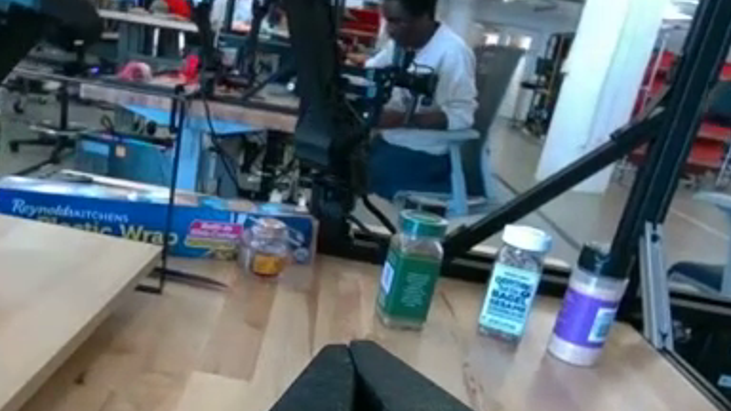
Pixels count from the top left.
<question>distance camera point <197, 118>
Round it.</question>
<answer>Roughly 211 centimetres</answer>
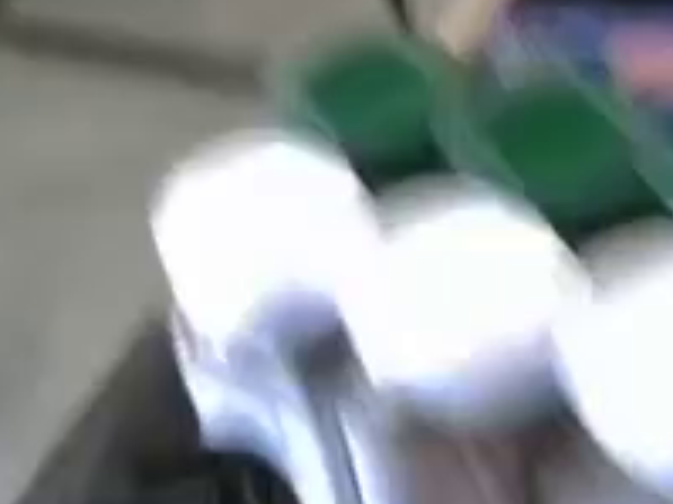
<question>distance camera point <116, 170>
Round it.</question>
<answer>Roughly 177 centimetres</answer>
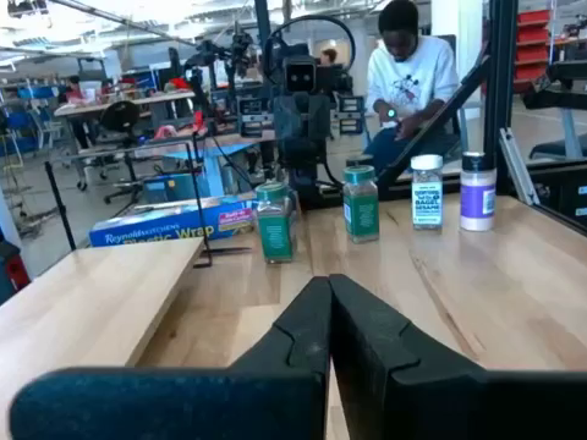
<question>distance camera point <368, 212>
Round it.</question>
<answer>Roughly 58 centimetres</answer>
